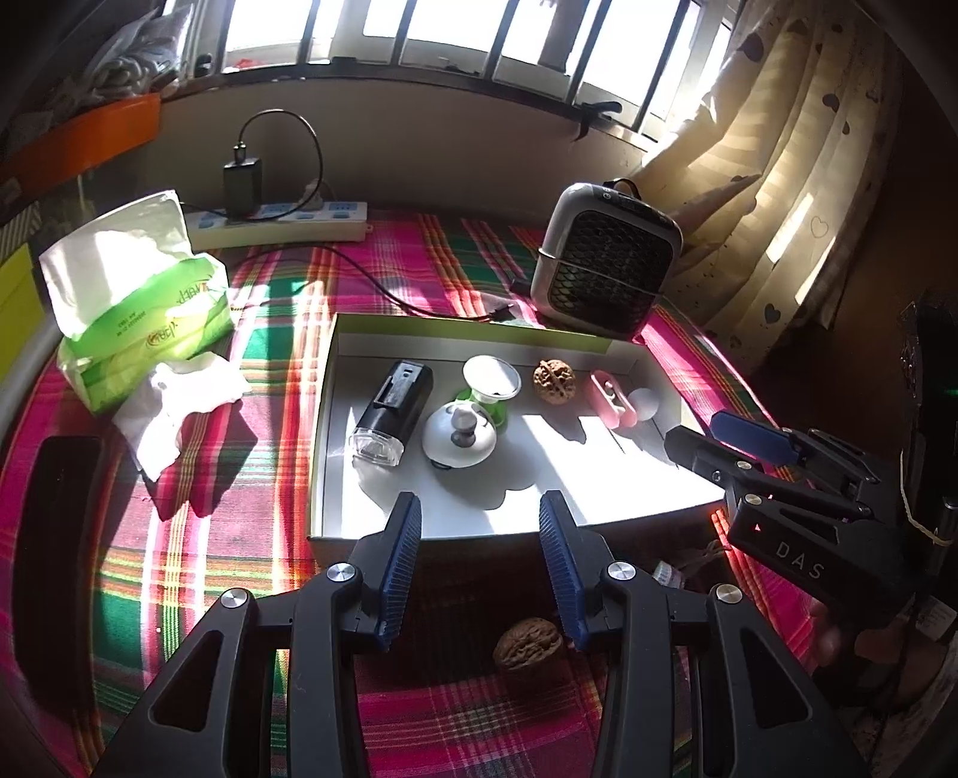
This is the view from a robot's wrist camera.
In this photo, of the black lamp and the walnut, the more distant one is the walnut.
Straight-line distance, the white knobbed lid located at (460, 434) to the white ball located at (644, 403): 146 mm.
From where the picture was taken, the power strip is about 318 mm away.
